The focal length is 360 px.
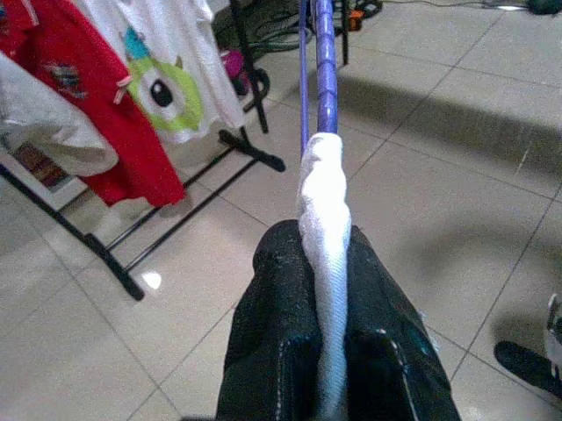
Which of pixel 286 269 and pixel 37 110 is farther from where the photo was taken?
pixel 37 110

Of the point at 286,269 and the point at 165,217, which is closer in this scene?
the point at 286,269

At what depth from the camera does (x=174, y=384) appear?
905 millimetres

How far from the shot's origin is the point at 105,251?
1.119 metres

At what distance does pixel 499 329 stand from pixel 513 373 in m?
0.098

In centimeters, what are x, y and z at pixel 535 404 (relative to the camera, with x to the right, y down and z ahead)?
(53.4, 41.9, 75.9)

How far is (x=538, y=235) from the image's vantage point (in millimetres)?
970

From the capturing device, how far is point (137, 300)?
41.93 inches

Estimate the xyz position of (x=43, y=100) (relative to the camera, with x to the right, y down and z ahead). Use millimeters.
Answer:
(-493, -222, 719)

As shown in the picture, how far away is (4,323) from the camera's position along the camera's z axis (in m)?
1.106

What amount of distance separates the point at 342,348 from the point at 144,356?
105.1 cm

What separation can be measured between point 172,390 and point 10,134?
70.0 cm

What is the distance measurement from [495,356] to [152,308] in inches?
35.69

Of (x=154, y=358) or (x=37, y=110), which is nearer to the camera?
(x=37, y=110)

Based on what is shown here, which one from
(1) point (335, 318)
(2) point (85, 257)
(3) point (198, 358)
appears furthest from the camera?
(2) point (85, 257)

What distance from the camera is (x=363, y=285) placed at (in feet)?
0.215

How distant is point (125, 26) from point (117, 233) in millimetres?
678

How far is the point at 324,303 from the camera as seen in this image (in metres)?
0.063

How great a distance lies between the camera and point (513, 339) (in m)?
0.834

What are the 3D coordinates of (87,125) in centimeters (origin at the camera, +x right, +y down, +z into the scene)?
(-45.4, -19.2, 81.1)

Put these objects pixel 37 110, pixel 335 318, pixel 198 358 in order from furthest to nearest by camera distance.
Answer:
pixel 198 358 > pixel 37 110 > pixel 335 318

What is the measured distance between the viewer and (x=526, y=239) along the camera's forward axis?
971 mm

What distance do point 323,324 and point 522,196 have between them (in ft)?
3.977
